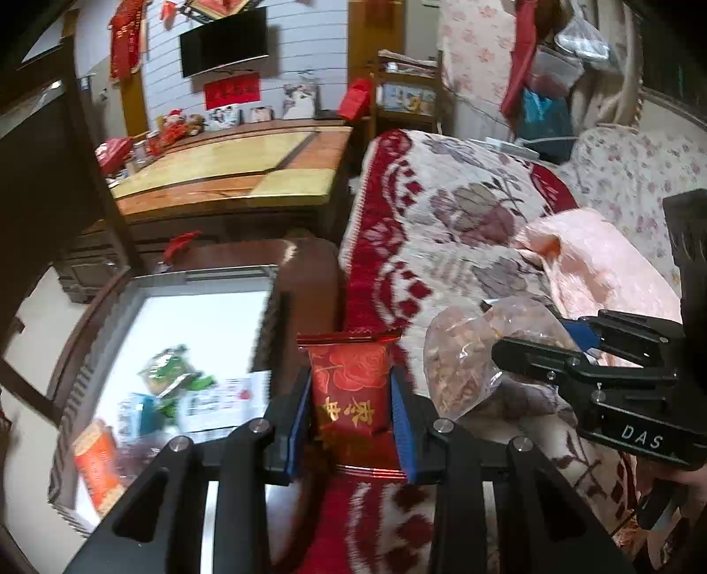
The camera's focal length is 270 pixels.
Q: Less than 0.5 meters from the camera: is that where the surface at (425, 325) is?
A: Yes.
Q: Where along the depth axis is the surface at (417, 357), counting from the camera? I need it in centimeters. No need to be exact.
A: 27 centimeters.
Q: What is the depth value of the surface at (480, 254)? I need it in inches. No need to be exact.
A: 15 inches.
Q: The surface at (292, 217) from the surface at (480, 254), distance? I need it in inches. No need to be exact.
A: 15 inches.
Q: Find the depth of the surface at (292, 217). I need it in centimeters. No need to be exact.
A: 54 centimeters.
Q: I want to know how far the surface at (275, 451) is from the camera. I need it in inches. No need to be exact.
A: 3 inches.
